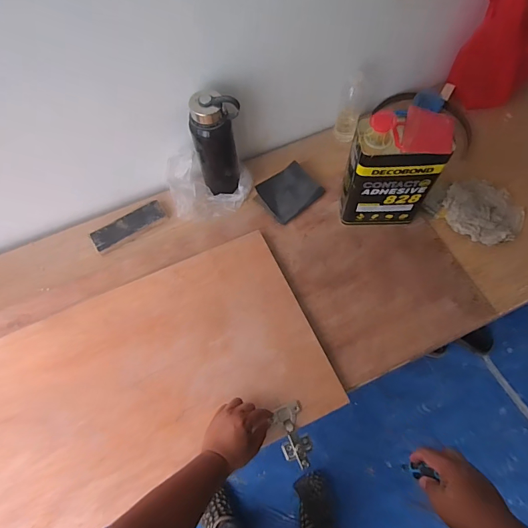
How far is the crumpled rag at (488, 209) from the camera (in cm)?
89.3
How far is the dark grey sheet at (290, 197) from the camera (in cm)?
91.6
